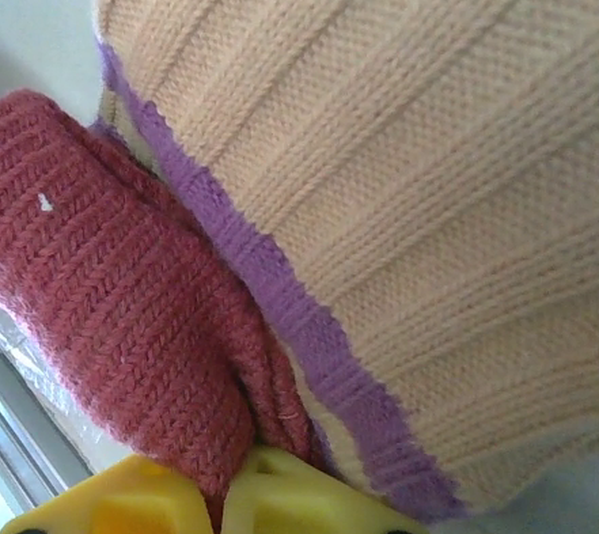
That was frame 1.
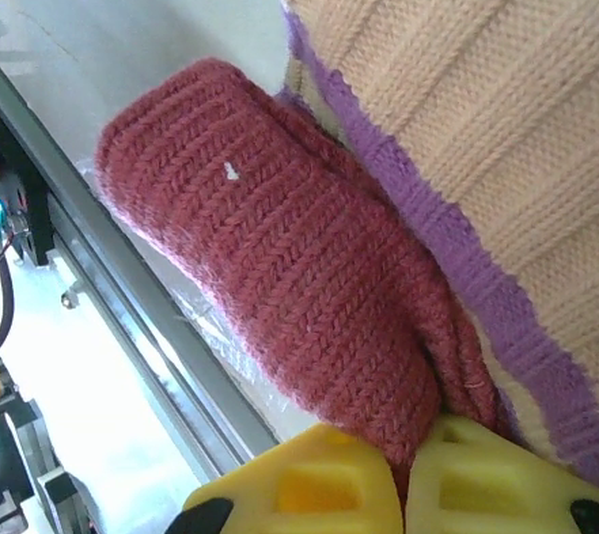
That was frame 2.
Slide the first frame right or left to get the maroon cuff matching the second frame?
Right
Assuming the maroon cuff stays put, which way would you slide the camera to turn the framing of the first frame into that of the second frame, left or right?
Left
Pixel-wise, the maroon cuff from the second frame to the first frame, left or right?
Left
